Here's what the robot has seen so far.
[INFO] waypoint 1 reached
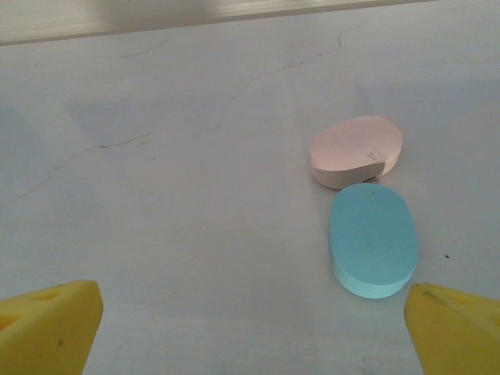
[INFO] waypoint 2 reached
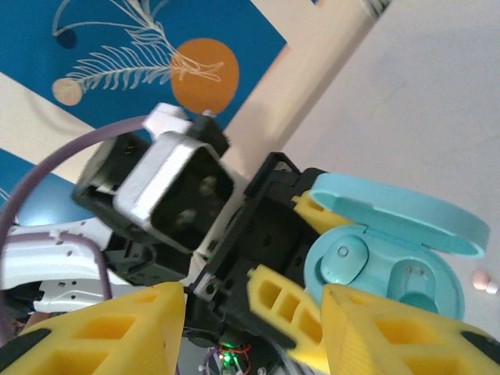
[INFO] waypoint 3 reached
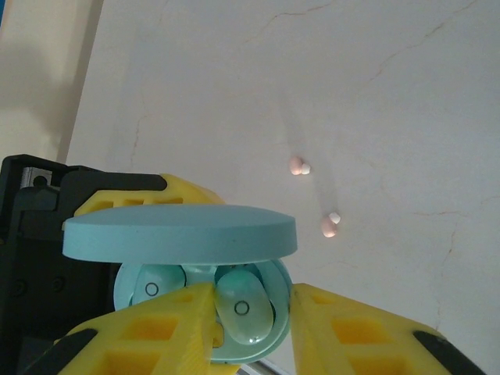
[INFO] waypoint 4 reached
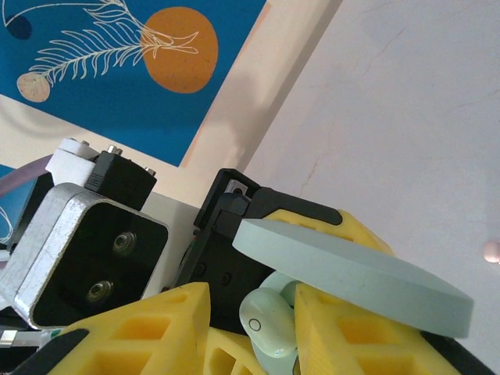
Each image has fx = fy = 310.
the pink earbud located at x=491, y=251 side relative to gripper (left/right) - Right
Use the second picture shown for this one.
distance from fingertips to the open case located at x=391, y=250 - 5.7 cm
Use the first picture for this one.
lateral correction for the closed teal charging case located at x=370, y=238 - Right
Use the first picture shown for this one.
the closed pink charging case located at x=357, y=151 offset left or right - 6.4 cm to the right
